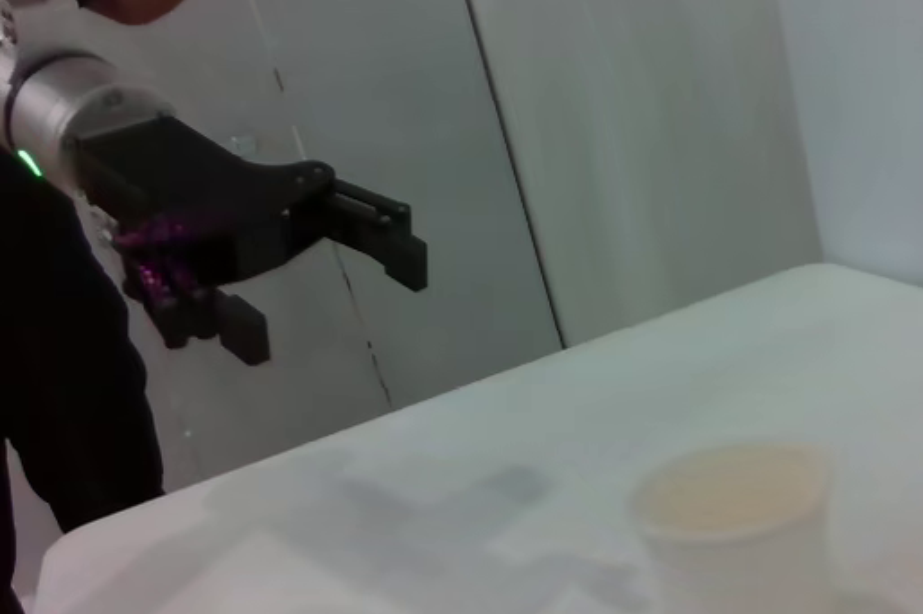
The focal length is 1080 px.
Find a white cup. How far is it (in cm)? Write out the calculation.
Pixel: (747, 507)
Edges: (661, 584), (830, 575)
Span in the image = √((830 − 661)² + (584 − 575)²) = 169 px
Physical span ≈ 6.3 cm
Distance from the camera = focal length × physical span / span in the image = 1080 × 6.3 / 169 = 40.3 cm
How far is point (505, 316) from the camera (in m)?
1.909
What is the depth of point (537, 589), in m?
0.527
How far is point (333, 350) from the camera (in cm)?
186.2
